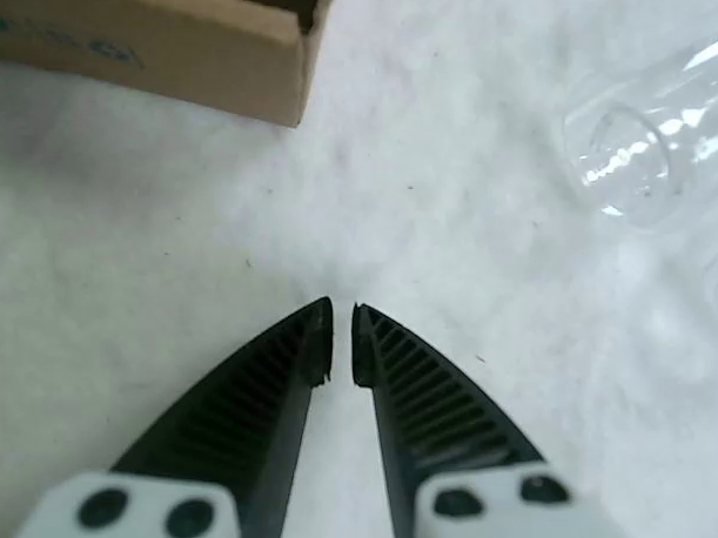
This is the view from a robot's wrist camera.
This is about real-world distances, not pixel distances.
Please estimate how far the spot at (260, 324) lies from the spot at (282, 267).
Around 2.1cm.
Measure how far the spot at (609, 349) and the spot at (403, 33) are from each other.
Around 13.4cm.
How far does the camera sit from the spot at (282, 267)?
Around 18.0cm.
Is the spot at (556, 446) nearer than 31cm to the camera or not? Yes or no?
Yes.
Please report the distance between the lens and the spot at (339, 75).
Around 18.6cm.
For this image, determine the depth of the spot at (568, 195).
Around 19.5cm.
